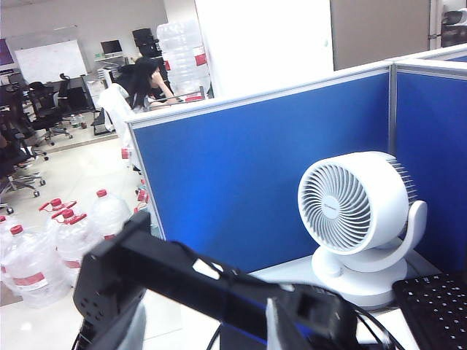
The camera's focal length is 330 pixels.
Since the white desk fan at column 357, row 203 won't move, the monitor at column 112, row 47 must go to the right in the image to meet it.
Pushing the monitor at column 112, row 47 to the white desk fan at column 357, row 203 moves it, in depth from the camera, closer
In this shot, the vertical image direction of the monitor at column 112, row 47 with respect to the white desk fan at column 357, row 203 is up.
